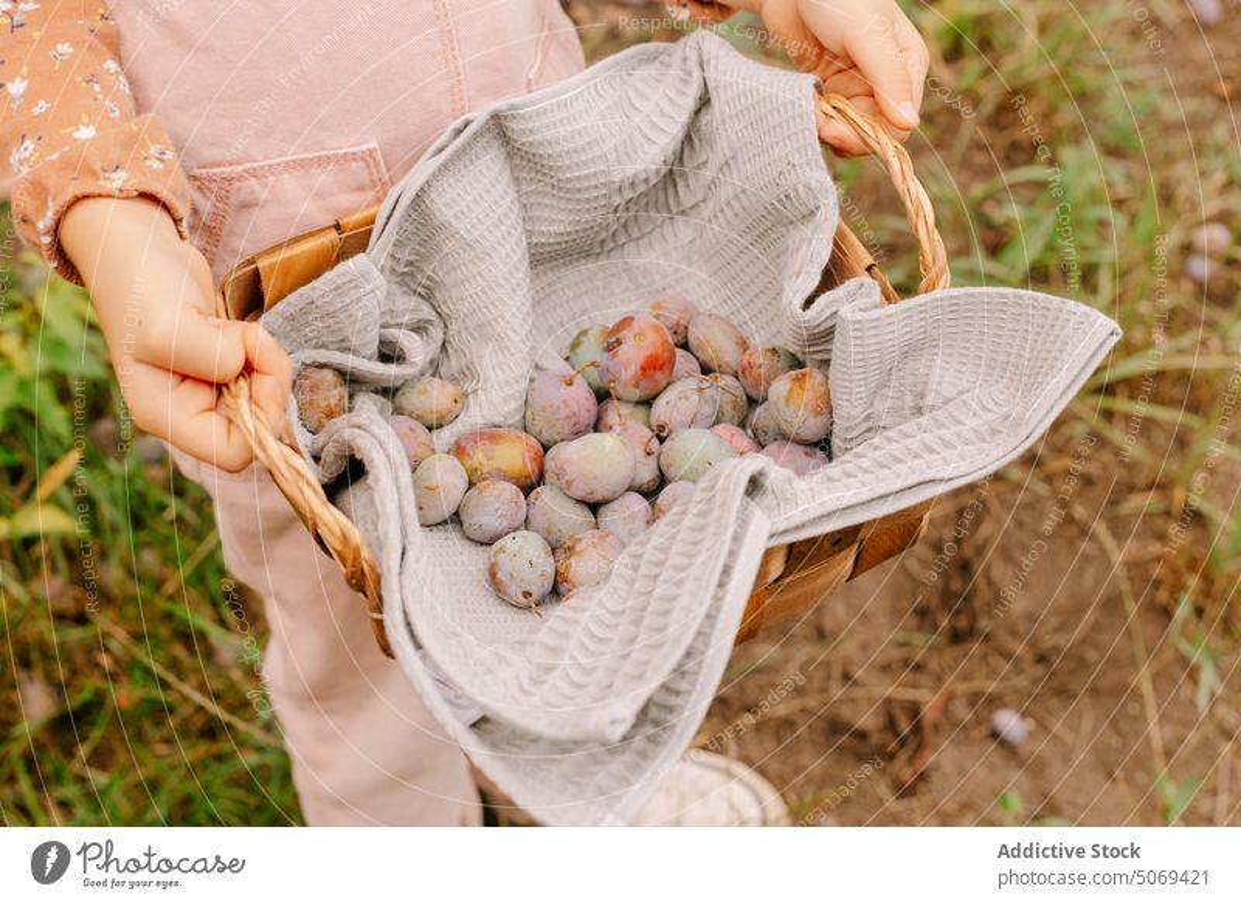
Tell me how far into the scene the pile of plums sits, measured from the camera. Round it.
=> About 0.71 meters.
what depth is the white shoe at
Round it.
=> About 0.94 meters.
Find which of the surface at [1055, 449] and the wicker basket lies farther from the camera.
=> The surface at [1055, 449].
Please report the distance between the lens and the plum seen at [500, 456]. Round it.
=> About 0.72 meters.
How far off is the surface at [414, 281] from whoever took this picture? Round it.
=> About 0.74 meters.
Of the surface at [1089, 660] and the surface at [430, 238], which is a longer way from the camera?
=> The surface at [1089, 660].
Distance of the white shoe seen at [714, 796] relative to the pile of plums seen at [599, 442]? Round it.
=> About 0.31 meters.
